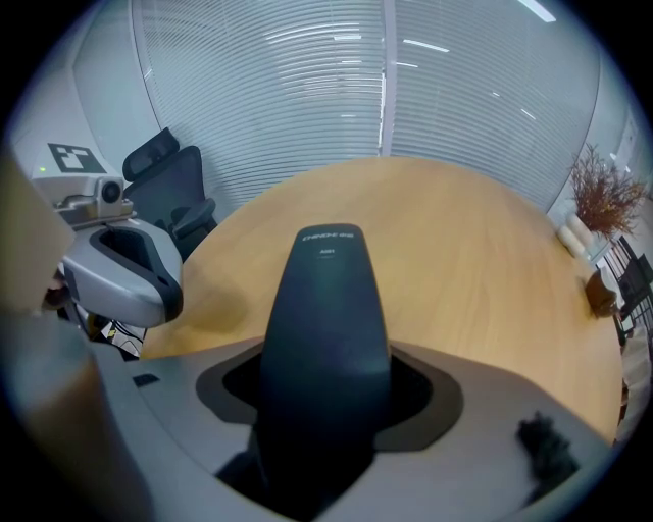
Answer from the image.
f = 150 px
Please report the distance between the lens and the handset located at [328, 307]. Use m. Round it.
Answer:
Seen from the camera, the handset located at [328, 307] lies at a depth of 0.08 metres.
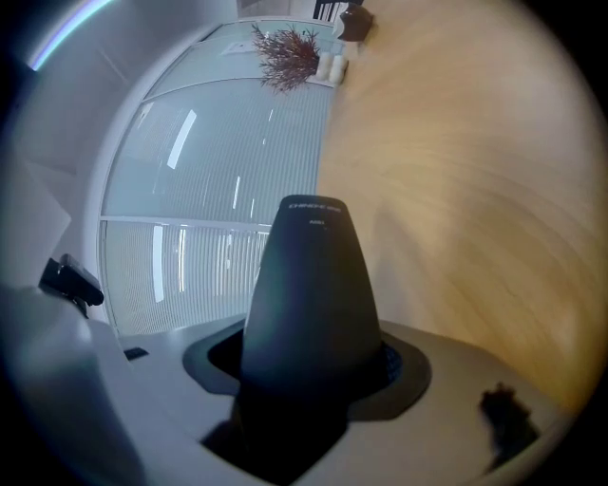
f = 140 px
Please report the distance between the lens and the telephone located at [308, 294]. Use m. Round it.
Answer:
Seen from the camera, the telephone located at [308, 294] lies at a depth of 0.09 metres.
